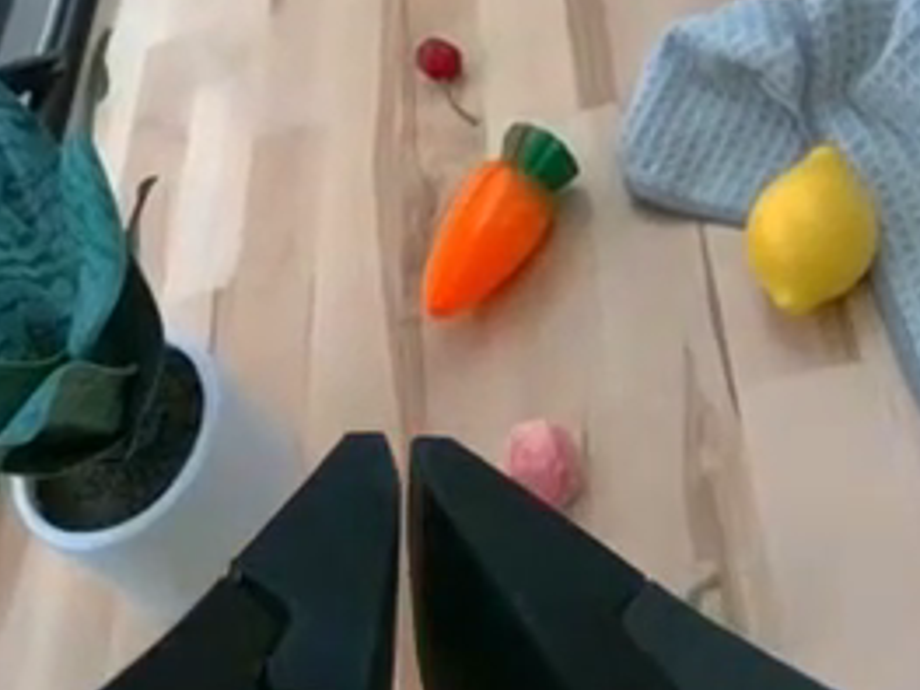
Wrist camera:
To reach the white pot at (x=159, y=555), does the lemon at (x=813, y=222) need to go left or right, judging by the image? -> left
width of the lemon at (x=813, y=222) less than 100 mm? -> yes
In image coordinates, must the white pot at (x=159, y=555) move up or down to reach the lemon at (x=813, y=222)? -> up
